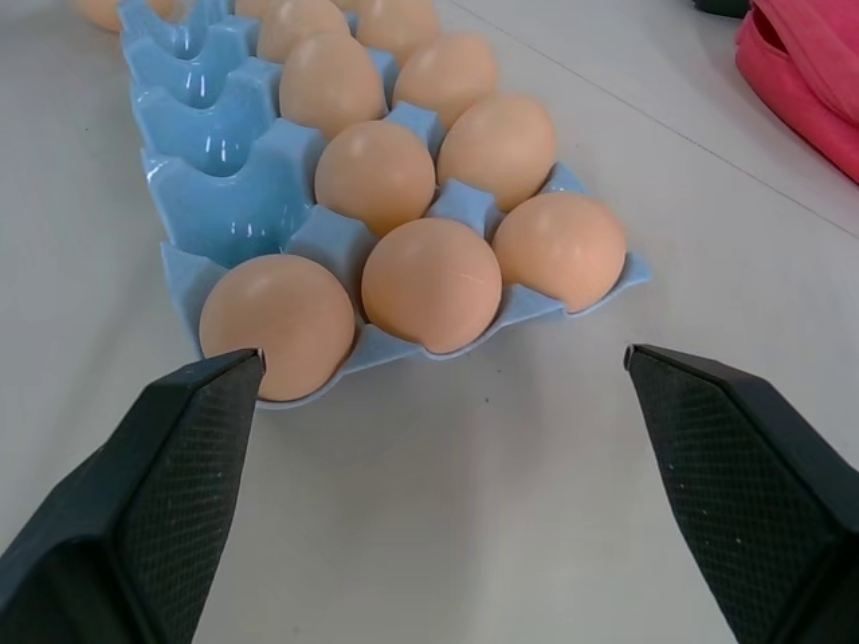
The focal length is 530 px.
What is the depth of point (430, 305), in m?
0.15
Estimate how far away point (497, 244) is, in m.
0.17
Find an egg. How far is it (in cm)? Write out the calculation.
Position in the image: (278, 305)
Edges: (222, 279), (337, 367)
Apparent span = sqrt((337 - 222)^2 + (367 - 279)^2) = 145 px
Real span ≈ 3.7 cm
Depth = focal length * real span / apparent span = 530 * 3.7 / 145 = 13.5 cm
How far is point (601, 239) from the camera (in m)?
0.16
